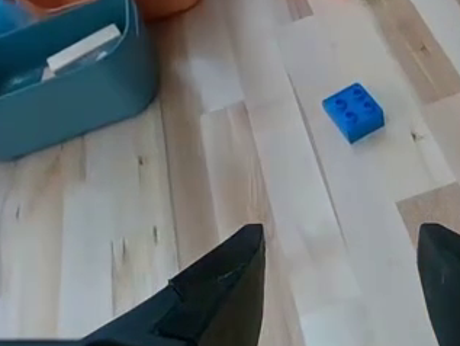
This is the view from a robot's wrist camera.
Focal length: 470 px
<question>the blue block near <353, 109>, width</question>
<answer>3.5 cm</answer>
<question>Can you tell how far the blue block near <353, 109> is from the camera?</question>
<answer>37.2 cm</answer>
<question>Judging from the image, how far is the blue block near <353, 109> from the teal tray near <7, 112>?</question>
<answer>28.6 cm</answer>
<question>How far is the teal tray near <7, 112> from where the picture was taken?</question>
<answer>38.9 cm</answer>
